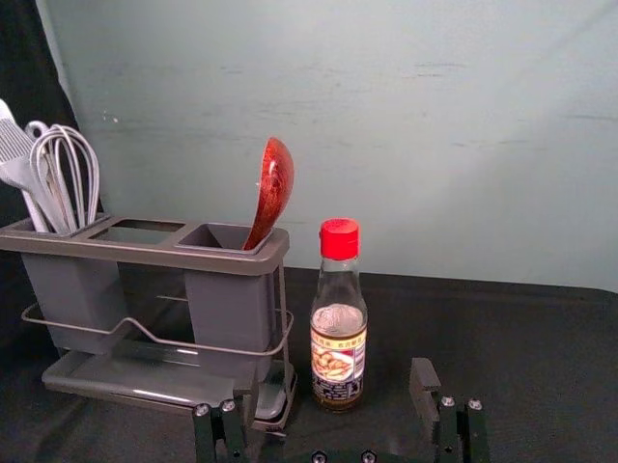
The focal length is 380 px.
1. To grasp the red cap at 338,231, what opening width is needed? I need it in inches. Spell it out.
one inch
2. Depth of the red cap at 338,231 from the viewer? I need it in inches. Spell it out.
eleven inches
